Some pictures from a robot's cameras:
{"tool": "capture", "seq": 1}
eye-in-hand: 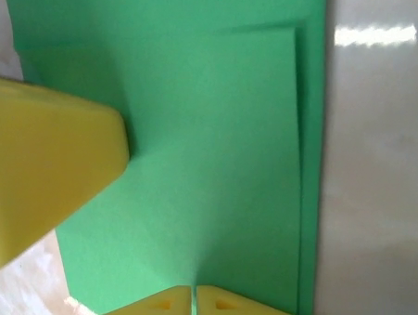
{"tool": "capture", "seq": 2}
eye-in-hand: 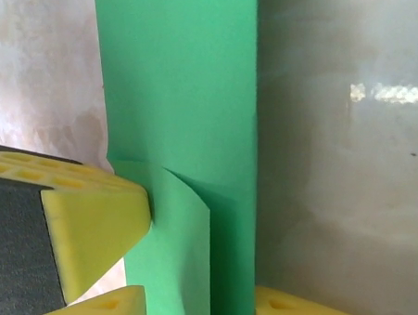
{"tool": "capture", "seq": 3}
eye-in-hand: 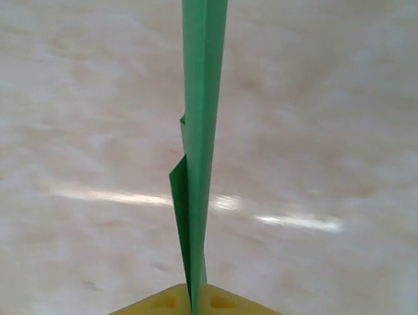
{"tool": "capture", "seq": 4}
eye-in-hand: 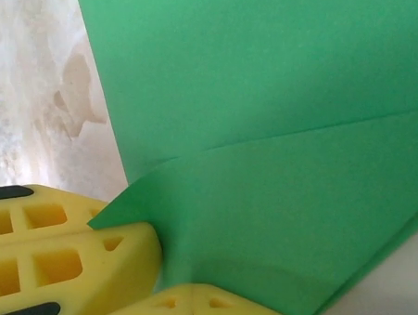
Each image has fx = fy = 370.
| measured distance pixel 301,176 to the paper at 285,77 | 1.7 centimetres |
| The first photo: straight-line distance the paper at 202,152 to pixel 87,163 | 2.5 centimetres |
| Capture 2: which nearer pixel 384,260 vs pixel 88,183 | Pixel 384,260 |
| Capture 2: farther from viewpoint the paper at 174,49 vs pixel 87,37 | Pixel 87,37 |
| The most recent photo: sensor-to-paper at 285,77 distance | 6.1 centimetres |
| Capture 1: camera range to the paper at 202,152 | 7.8 centimetres |
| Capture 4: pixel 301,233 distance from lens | 6.5 centimetres |
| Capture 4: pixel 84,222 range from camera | 8.8 centimetres |
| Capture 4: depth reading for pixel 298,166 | 6.2 centimetres |
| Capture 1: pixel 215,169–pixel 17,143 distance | 3.8 centimetres |
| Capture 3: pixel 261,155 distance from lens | 27.8 centimetres |
